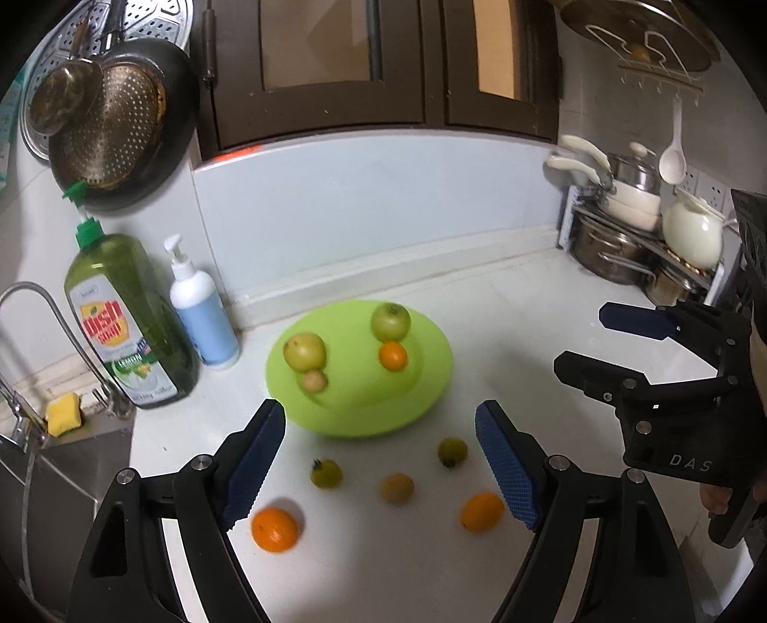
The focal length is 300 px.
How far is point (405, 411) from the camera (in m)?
0.28
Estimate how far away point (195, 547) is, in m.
0.04
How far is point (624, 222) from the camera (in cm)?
43.1
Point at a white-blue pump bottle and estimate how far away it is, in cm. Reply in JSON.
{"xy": [204, 311], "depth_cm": 29.7}
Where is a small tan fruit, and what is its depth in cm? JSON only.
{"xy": [315, 380], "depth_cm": 30.8}
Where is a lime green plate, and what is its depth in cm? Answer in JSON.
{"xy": [432, 383], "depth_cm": 31.1}
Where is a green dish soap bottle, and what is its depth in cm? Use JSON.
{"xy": [127, 326], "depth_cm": 22.7}
